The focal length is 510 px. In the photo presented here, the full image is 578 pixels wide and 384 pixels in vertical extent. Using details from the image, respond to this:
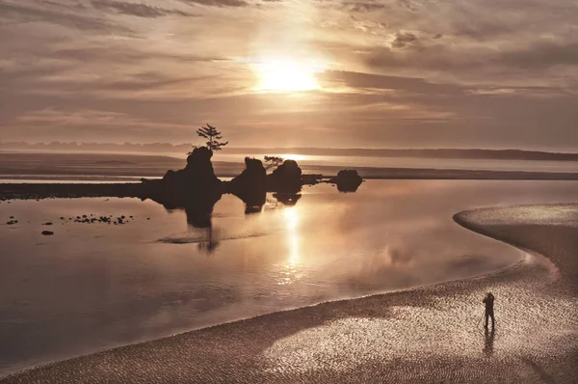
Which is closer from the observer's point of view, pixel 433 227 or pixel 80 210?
pixel 433 227

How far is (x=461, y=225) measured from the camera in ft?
196

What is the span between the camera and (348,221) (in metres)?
61.8

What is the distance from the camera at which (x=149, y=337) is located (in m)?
23.6

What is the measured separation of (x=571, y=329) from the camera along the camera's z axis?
25.0 meters

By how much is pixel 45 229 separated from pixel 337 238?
30.4 meters

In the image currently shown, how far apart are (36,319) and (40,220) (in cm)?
3772

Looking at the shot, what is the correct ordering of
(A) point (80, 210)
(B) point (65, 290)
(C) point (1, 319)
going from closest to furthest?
(C) point (1, 319) < (B) point (65, 290) < (A) point (80, 210)

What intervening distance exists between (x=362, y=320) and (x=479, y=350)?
5872 mm

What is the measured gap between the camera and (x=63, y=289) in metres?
31.1

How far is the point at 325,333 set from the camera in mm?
24219

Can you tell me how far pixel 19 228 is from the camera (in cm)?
5347

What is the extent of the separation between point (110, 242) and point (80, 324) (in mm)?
22436

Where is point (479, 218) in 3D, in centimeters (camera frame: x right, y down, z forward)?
(2419, 337, 6425)

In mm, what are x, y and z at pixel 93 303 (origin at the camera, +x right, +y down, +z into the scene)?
(-11002, 6275, 28500)

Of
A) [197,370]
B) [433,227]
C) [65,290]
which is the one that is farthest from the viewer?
[433,227]

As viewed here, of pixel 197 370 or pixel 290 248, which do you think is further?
pixel 290 248

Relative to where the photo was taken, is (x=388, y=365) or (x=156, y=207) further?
(x=156, y=207)

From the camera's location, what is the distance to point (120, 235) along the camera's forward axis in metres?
50.2

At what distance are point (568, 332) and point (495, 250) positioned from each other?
67.0ft

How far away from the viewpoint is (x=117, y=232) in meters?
52.4

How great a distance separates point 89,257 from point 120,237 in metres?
8.91

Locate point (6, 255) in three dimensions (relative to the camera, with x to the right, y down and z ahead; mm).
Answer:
(-22590, 5041, 40375)
